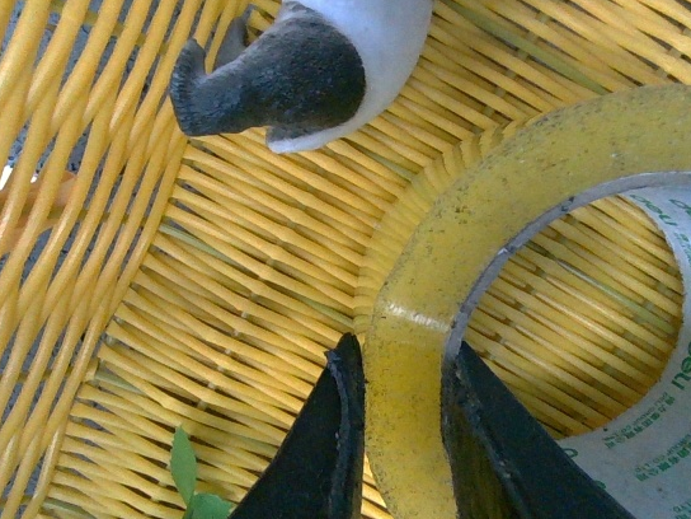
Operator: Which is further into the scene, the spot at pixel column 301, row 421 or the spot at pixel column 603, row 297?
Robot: spot at pixel column 603, row 297
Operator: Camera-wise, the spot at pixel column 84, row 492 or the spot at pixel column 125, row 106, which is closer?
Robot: spot at pixel column 125, row 106
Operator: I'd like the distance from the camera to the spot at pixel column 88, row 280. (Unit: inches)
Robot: 5.1
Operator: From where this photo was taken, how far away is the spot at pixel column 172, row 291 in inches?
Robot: 5.6
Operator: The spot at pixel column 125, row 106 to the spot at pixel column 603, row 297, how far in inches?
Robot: 5.3
